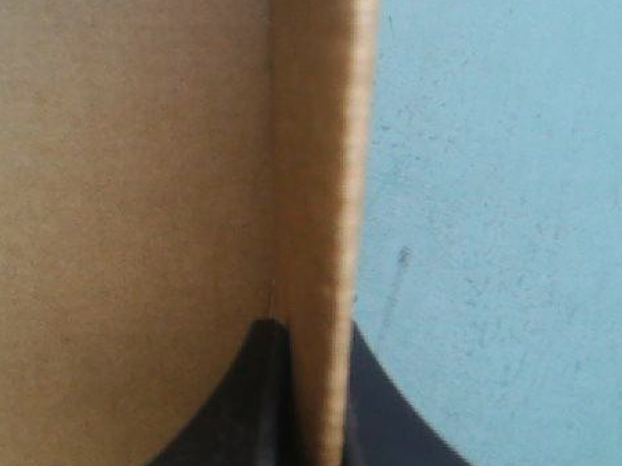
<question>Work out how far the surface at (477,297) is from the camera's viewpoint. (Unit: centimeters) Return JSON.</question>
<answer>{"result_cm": 38.0}</answer>
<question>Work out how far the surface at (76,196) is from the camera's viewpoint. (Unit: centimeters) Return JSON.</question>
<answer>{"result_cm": 16.1}</answer>
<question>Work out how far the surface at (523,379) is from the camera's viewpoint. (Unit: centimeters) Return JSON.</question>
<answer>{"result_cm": 37.6}</answer>
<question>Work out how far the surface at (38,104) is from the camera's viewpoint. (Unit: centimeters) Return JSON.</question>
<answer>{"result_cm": 15.5}</answer>
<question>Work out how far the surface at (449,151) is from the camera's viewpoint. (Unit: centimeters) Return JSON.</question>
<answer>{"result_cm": 39.0}</answer>
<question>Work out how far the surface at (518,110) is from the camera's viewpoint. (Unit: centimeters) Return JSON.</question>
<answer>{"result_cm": 39.8}</answer>
